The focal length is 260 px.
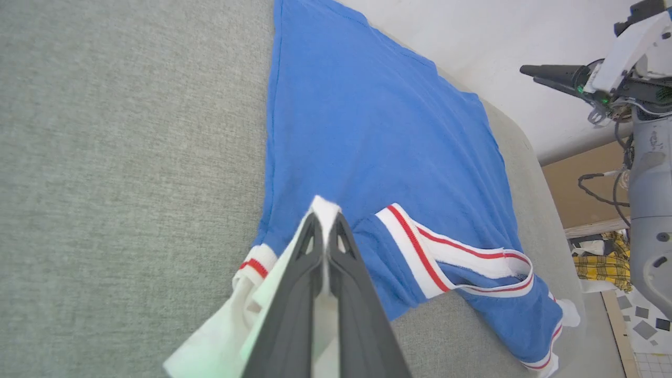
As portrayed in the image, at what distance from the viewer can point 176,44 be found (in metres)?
0.16

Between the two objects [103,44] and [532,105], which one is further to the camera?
[532,105]

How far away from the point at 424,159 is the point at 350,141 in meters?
0.09

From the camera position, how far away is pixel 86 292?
10.8cm

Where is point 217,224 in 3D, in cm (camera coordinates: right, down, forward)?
(-6.6, 1.3, 14.4)

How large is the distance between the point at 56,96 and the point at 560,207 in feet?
3.85

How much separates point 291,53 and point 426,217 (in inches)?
7.24

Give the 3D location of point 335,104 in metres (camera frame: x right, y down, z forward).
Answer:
(0.000, -0.083, 0.223)

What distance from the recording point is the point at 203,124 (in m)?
0.15

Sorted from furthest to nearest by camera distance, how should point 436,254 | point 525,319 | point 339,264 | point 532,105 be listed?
point 532,105 → point 525,319 → point 436,254 → point 339,264

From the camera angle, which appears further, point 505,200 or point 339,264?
point 505,200

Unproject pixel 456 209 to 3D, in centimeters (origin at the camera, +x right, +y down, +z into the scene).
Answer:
(12.3, 0.9, 26.3)

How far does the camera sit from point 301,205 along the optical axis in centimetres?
16.9

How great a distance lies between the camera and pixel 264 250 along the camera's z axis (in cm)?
14.1

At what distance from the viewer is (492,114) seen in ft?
1.57

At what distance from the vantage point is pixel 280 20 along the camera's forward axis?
8.66 inches

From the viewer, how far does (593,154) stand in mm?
801

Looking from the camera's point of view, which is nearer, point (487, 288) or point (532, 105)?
point (487, 288)

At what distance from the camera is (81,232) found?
11.2 centimetres

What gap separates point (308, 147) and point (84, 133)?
12.5 centimetres

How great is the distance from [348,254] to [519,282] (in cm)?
23.2

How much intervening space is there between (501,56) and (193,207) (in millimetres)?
711

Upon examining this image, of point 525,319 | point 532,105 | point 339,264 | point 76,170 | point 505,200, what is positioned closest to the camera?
point 339,264
